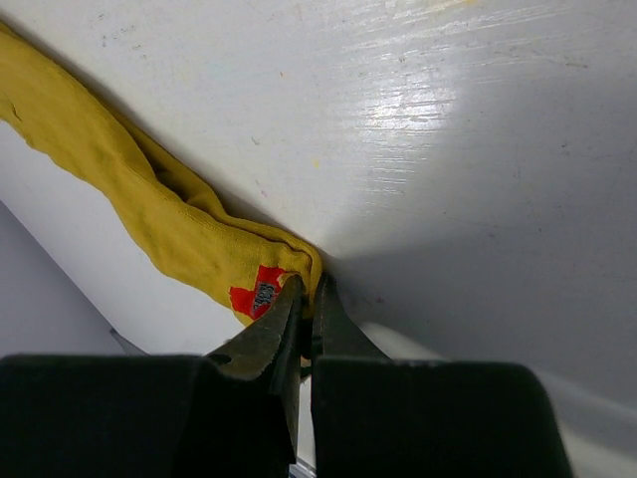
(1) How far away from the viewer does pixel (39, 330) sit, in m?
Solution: about 0.639 meters
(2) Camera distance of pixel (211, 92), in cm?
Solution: about 12.0 centimeters
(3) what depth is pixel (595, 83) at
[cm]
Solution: about 6.1 centimeters
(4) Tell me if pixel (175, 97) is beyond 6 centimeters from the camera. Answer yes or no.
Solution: yes
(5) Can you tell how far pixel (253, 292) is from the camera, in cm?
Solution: about 15.6 centimeters
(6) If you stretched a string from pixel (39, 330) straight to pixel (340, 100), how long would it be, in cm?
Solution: about 74.9 centimeters
